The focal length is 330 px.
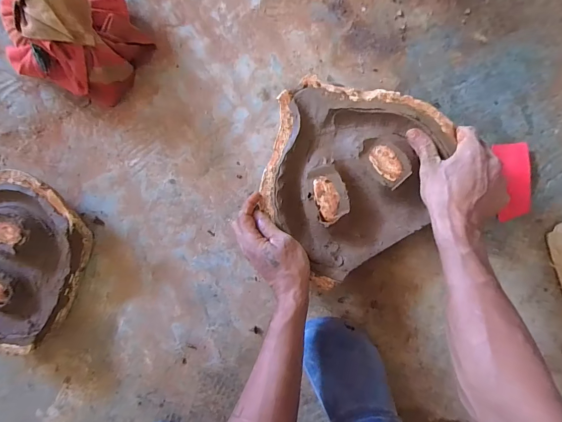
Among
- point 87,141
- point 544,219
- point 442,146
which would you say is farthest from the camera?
point 87,141

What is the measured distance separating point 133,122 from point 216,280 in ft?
0.965

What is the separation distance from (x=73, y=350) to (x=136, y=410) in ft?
0.487

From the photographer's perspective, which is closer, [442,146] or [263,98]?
[442,146]

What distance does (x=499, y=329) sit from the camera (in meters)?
0.334

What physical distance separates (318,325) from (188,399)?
0.266 metres

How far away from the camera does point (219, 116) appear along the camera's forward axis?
0.526m

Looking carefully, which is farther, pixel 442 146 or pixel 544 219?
pixel 544 219

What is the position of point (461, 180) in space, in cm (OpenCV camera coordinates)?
(20.8, -3.5, 39.2)

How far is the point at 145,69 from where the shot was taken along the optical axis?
535 mm

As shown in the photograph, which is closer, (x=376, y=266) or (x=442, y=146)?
(x=442, y=146)

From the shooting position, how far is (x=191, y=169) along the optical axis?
534 mm

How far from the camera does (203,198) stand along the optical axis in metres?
0.534

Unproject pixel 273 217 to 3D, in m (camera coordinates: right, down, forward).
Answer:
(-0.011, 0.010, 0.471)

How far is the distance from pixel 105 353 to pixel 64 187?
29.1cm

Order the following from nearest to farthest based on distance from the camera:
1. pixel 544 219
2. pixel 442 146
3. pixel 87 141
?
pixel 442 146 < pixel 544 219 < pixel 87 141

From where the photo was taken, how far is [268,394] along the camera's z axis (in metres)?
0.374

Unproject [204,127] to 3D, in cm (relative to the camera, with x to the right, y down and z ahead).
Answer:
(-12.2, -13.3, 52.9)

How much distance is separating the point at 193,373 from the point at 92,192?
0.347 metres

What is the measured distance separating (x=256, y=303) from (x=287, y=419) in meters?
0.185

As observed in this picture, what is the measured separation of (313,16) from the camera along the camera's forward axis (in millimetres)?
509

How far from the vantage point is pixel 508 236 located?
49.7cm

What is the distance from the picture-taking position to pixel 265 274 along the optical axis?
43.7cm
